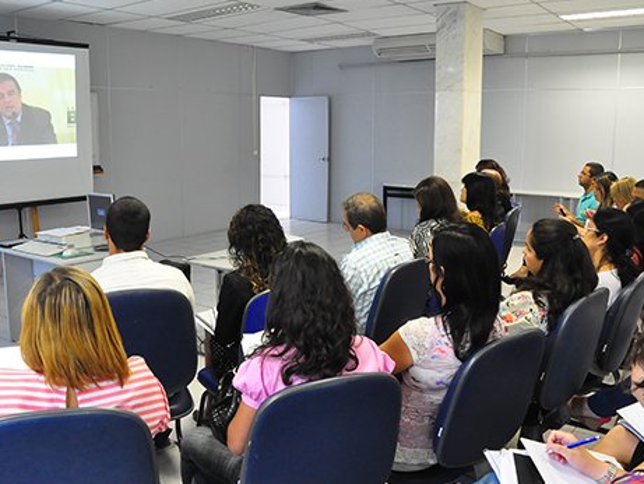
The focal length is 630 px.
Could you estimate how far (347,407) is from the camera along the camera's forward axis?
1620 millimetres

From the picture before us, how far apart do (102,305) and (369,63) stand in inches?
358

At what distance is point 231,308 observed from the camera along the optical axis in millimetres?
2733

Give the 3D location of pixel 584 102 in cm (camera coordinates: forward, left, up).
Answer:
(857, -354, 187)

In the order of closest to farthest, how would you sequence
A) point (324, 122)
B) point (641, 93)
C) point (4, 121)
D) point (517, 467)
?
1. point (517, 467)
2. point (4, 121)
3. point (641, 93)
4. point (324, 122)

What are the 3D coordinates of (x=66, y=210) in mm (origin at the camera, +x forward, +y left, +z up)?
(7819, 3163, 388)

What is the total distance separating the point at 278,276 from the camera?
6.01 ft

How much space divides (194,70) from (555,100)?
512 cm

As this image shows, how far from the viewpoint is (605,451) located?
177 cm

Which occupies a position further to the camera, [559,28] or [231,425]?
[559,28]

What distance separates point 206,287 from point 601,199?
12.8 feet

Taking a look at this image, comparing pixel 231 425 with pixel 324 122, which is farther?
pixel 324 122

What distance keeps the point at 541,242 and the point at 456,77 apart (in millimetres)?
4158

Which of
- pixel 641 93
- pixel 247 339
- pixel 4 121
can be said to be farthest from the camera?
pixel 641 93

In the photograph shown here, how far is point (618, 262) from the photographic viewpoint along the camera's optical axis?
3.42 metres

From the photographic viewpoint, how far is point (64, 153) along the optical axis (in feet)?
24.4

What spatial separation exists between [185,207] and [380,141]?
3.32 metres

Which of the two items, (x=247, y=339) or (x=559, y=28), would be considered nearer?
(x=247, y=339)

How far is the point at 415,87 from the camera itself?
9.85 meters

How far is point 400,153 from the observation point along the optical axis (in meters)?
10.2

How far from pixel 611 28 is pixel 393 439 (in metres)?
8.04

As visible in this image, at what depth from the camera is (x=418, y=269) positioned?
3214 mm

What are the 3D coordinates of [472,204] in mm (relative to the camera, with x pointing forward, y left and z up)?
(5182, -1232, 302)
